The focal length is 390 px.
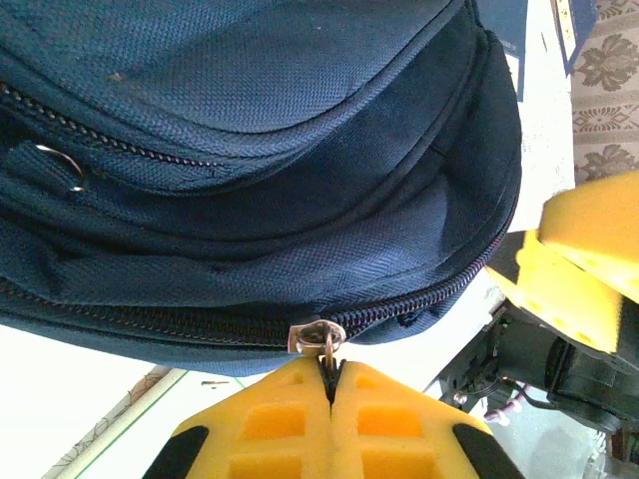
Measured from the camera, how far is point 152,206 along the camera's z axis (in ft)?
0.290

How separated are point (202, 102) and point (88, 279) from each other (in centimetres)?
4.8

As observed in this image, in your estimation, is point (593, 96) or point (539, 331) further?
point (593, 96)

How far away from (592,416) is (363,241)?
1.134ft

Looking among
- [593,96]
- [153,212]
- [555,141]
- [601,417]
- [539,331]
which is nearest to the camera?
[153,212]

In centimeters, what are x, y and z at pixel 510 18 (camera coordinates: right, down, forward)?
(18.0, -21.3, 36.9)

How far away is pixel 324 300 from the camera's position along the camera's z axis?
0.099 metres

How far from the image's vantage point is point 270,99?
0.085 meters

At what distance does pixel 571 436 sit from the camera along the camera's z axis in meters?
0.617

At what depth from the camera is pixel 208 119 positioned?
0.252ft

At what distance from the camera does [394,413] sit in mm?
71

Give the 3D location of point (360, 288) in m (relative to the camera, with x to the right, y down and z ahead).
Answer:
(0.010, 0.013, 0.103)

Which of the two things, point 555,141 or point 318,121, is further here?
point 555,141

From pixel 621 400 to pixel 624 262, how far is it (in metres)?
0.300

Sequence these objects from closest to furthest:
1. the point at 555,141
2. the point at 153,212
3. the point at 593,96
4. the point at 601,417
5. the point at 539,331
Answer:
the point at 153,212 → the point at 601,417 → the point at 539,331 → the point at 555,141 → the point at 593,96

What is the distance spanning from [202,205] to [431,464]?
7.0cm

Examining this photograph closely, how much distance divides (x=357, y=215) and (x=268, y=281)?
0.035 metres

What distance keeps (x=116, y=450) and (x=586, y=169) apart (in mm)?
660

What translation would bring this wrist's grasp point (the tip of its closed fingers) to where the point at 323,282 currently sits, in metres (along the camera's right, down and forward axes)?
(-0.002, -0.024, 0.002)

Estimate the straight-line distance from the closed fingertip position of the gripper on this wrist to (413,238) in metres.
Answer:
0.047

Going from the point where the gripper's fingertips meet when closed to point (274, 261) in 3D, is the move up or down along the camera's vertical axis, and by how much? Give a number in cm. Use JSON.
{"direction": "up", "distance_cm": 2.9}

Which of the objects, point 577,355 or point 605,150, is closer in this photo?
point 577,355

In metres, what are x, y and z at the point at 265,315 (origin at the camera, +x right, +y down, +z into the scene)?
(-0.015, 0.019, 0.099)

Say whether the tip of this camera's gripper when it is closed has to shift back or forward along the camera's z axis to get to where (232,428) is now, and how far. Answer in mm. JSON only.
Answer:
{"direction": "back", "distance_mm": 30}

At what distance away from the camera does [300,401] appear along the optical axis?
7.1 cm

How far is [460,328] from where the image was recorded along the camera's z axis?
388mm

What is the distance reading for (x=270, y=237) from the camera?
97 mm
